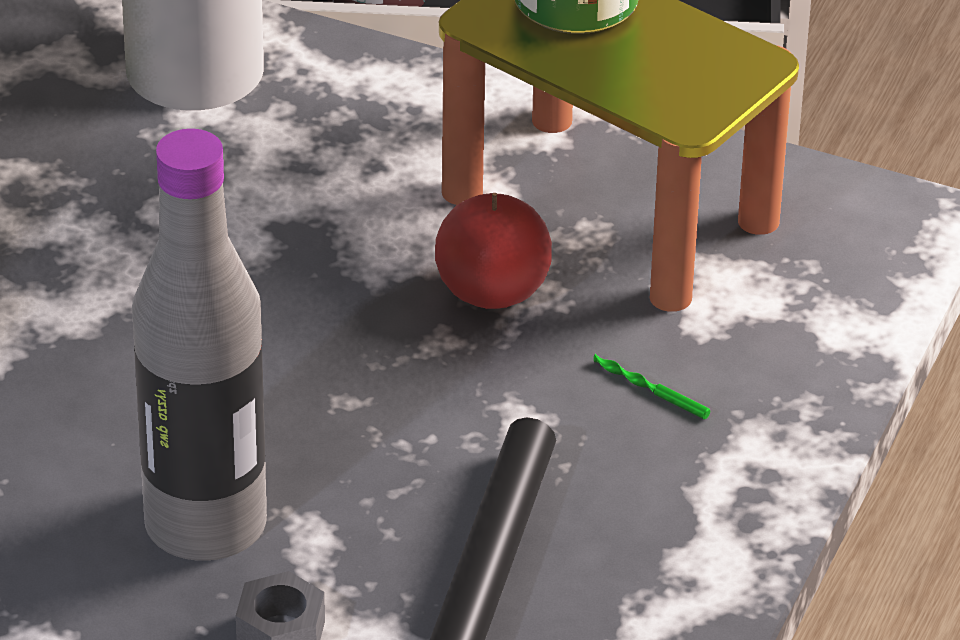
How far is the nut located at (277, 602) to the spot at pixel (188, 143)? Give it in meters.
approximately 0.24 metres
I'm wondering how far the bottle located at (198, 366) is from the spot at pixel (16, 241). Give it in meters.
approximately 0.29 metres
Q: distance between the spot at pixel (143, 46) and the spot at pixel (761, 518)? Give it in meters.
approximately 0.46 metres
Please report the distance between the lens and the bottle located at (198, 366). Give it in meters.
approximately 1.80 metres
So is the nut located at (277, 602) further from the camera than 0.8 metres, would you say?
yes
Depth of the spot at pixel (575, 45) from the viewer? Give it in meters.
approximately 2.02 metres
